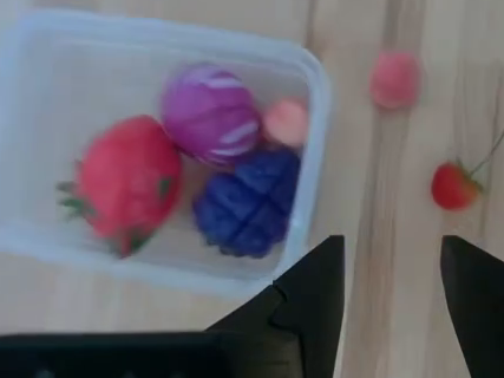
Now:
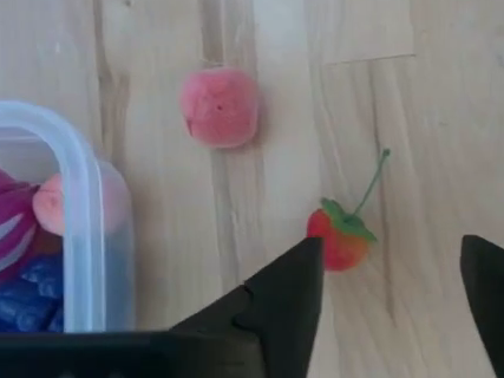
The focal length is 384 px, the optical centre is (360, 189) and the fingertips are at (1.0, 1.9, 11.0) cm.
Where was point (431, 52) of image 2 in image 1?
out of view
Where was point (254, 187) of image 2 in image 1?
[399, 139]
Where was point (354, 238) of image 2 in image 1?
[473, 186]
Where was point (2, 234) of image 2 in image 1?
[250, 130]
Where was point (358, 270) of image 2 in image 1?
[464, 212]
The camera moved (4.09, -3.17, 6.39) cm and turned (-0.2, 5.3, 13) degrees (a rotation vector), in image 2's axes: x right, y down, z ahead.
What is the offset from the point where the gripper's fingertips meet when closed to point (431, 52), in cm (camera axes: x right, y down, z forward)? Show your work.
In image 1: out of view, so can't triangulate
Depth by eye ≈ 16.9 cm
Right of the camera = (x - centre x) × depth / focal length = (431 - 360) × 16.9 / 384 = 3.1 cm
Down from the camera = (y - centre y) × depth / focal length = (52 - 189) × 16.9 / 384 = -6.0 cm
From the fingertips = (right, down, depth) - fingertips = (3.1, -6.0, 16.9) - (1.0, 1.9, 11.0) = (2.1, -7.9, 5.9) cm
Between the fingers? no
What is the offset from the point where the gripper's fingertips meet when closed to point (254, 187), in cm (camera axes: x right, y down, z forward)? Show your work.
In image 1: (399, 139)
Lens distortion: small
With the camera's turn undone = (399, 139) rotated by (0.2, -5.3, -13) degrees = (351, 134)
Parallax in x = 351 - 254 = 97 px
Pixels from centre = 351 - 360 = -9 px
Depth = (focal length × move right - pixels from centre × move ahead) / parallax = (384 × 4.09 - (-9) × 6.39) / 97 = (1570.56 - (-57.51)) / 97 = 1628.07 / 97 = 16.8 cm
Right of the camera = (x - centre x) × depth / focal length = (254 - 360) × 16.8 / 384 = -4.6 cm
Down from the camera = (y - centre y) × depth / focal length = (187 - 189) × 16.8 / 384 = -0.1 cm
From the fingertips = (right, down, depth) - fingertips = (-4.6, -0.1, 16.8) - (1.0, 1.9, 11.0) = (-5.6, -2.0, 5.8) cm
Between the fingers? no
